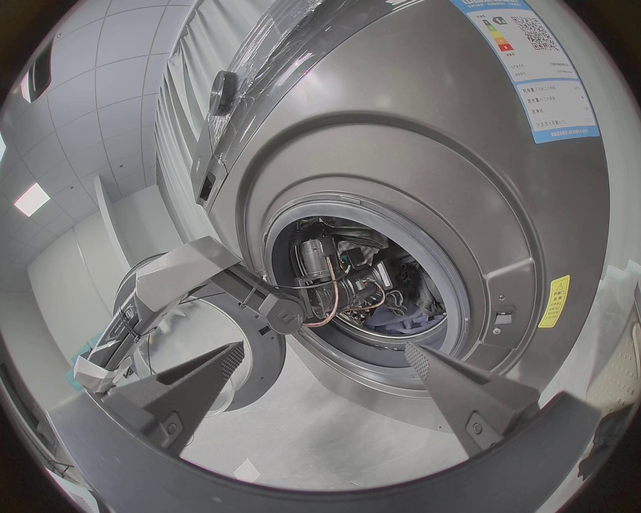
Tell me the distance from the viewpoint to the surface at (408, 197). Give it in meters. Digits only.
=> 0.12
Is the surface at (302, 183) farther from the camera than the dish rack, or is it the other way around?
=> Not in frame
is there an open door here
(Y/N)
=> Y
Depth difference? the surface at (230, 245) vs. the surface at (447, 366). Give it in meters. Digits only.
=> 0.30
